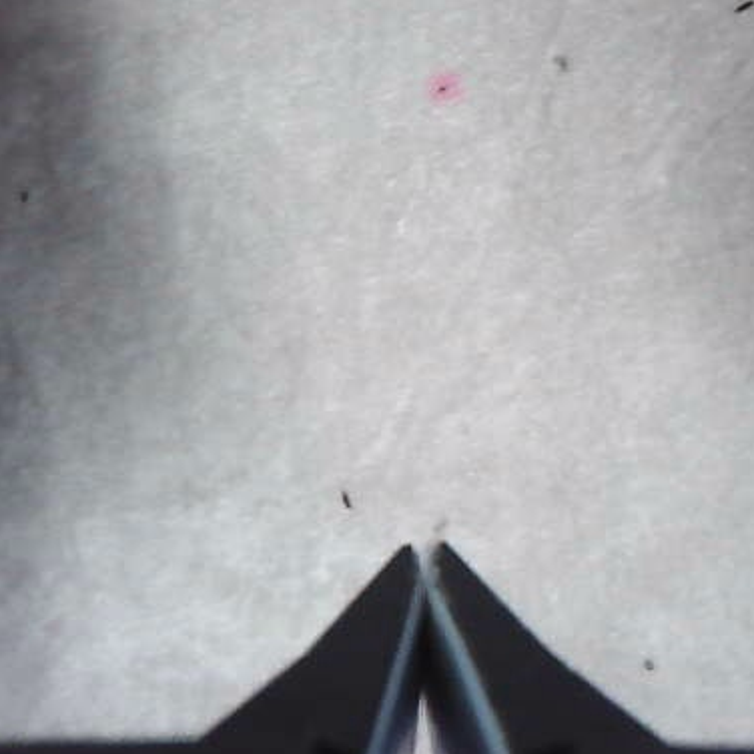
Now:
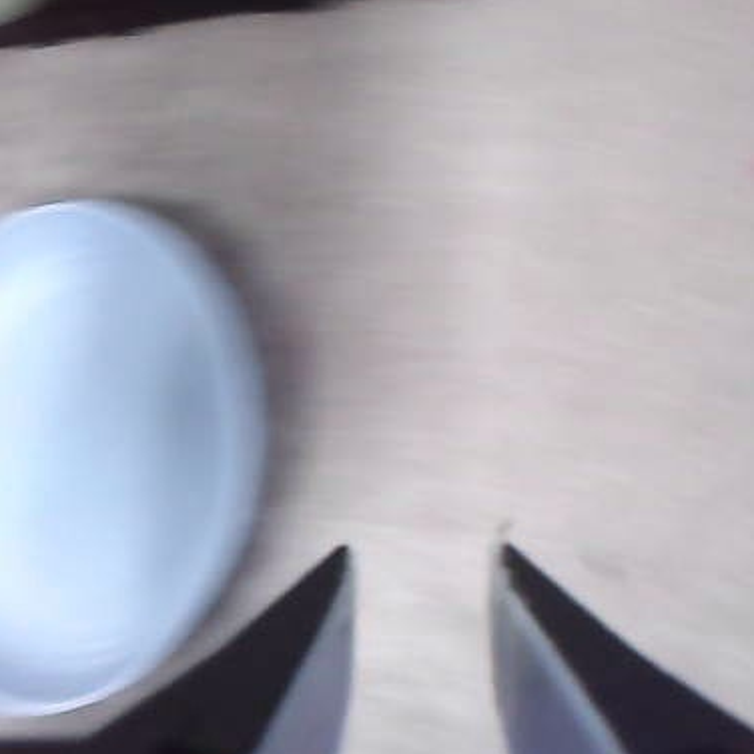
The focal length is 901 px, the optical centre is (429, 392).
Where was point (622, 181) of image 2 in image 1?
[295, 123]
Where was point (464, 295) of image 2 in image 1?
[169, 267]
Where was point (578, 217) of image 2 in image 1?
[261, 167]
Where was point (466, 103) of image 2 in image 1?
[130, 71]
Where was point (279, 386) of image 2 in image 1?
[5, 397]
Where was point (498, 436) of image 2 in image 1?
[229, 399]
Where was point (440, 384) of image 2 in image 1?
[164, 360]
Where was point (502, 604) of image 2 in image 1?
on the gripper
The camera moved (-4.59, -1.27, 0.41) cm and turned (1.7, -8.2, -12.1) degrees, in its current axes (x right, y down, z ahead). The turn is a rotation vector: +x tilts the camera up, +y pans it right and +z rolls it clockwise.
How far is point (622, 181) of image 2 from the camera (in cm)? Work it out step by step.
Match in image 1: (295, 123)
Lens distortion: small
With the camera's turn undone = (295, 123) rotated by (-1.7, 8.2, 12.1) degrees = (480, 145)
Shift in x = 480 - 622 = -142 px
Pixels from centre = 480 - 429 = 51 px
Depth = (focal length * move right - pixels from centre * move ahead) / shift = (901 * (-4.59) - 51 * 0.41) / (-142) = (-4135.59 - 20.91) / (-142) = -4156.5 / (-142) = 29.3 cm
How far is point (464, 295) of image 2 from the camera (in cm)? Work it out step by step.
Match in image 1: (169, 267)
Lens distortion: small
With the camera's turn undone = (169, 267) rotated by (-1.7, 8.2, 12.1) degrees = (332, 260)
Shift in x = 332 - 464 = -132 px
Pixels from centre = 332 - 429 = -97 px
Depth = (focal length * move right - pixels from centre * move ahead) / shift = (901 * (-4.59) - (-97) * 0.41) / (-132) = (-4135.59 - (-39.77)) / (-132) = -4095.82 / (-132) = 31.0 cm
